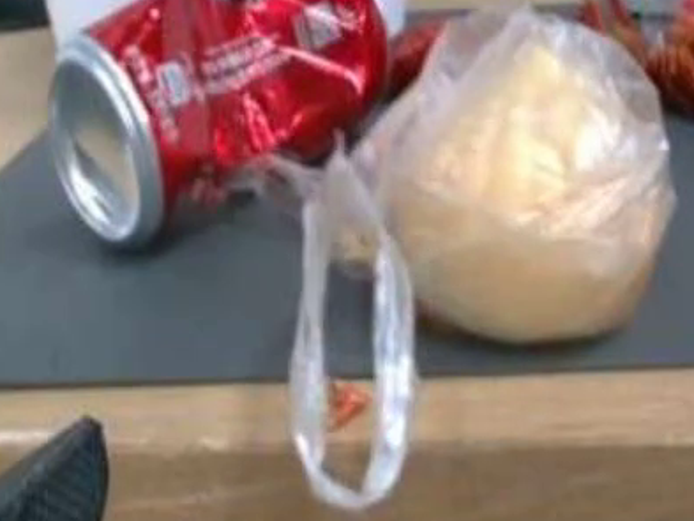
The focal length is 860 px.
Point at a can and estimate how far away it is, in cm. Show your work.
Position in the image: (248, 57)
Edge pixels: (54, 158), (376, 4)
Span in the image = √((376 - 54)² + (158 - 4)²) = 357 px
Actual span ≈ 14.1 cm
Depth = focal length · actual span / span in the image = 860 · 14.1 / 357 = 34.0 cm
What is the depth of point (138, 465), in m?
0.229
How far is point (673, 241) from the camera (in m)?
0.301
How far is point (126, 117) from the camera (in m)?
0.273
